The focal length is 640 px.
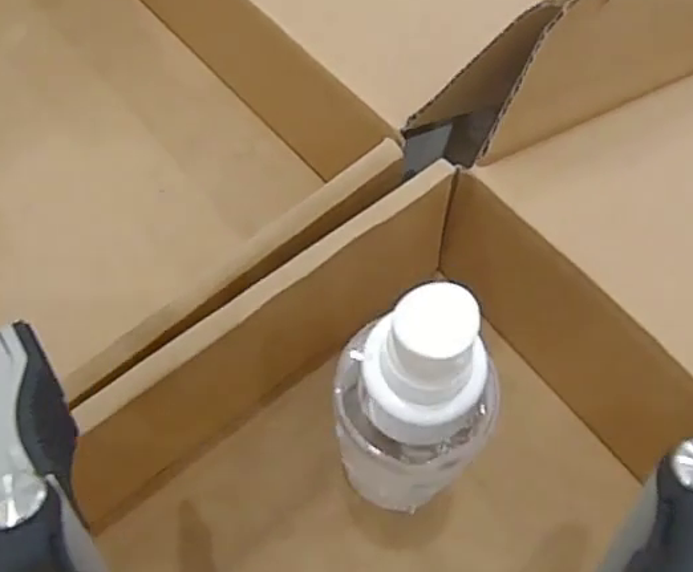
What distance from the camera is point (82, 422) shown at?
0.598 ft

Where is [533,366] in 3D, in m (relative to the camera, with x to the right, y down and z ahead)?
(0.072, 0.032, 0.245)

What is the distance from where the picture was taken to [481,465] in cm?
23.2

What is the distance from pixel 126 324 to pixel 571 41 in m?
0.20

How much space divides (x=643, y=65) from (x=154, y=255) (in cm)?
21.6

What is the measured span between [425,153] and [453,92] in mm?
23

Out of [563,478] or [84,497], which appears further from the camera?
[563,478]

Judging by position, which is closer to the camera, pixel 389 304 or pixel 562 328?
pixel 562 328

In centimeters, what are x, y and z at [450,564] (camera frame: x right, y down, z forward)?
(3.5, 9.8, 21.9)

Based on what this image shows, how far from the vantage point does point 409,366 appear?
0.12 metres

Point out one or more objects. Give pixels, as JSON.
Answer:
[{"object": "small clear bottle", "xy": [417, 418]}]

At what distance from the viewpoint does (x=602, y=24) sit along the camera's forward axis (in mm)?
203

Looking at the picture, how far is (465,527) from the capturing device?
0.22 meters

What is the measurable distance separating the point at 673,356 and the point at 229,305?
13.2 centimetres

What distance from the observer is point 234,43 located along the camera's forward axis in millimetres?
278

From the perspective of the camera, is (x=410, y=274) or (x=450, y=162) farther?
(x=410, y=274)

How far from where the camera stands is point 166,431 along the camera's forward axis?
21.4 centimetres

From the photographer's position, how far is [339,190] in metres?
0.21
